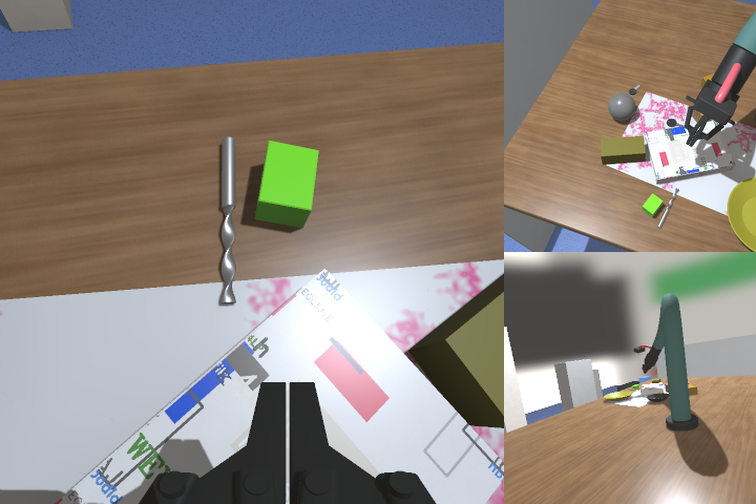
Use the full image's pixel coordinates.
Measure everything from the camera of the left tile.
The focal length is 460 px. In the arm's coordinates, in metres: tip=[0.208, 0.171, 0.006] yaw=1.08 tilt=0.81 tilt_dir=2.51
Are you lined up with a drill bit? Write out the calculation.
Drill bit: pixel (228, 211)
Going straight down, the gripper lands at: (258, 408)
Gap right in the picture ≈ -0.016 m
Gap up in the picture ≈ 0.096 m
Picture right, in the arm's axes = (cos(yaw), sin(yaw)) = (cos(1.08), sin(1.08)) = (0.471, 0.882)
Picture up, in the arm's axes = (-sin(yaw), cos(yaw)) = (-0.882, 0.471)
Move = gap right × picture right + gap up × picture up = -0.016 × (0.471, 0.882) + 0.096 × (-0.882, 0.471) = (-0.092, 0.031) m
New position = tip + move = (0.208, 0.171) + (-0.092, 0.031) = (0.116, 0.202) m
Distance to move = √((-0.092)² + 0.031²) = 0.097 m
Lined up (within 0.02 m)? 0.097 ≥ 0.02, so no
